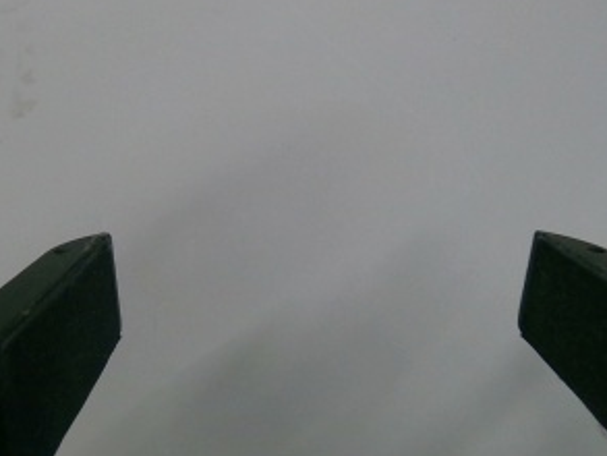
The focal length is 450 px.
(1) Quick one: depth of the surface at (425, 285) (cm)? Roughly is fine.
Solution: 14
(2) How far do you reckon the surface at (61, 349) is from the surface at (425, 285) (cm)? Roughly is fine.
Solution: 10
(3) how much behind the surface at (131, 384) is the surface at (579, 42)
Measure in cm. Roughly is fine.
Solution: 6
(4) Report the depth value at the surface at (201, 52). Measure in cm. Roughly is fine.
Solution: 21
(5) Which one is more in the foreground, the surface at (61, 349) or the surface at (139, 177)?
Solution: surface at (61, 349)
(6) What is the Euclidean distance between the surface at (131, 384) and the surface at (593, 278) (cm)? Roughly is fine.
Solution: 12
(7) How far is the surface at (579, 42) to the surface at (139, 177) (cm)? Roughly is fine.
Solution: 19
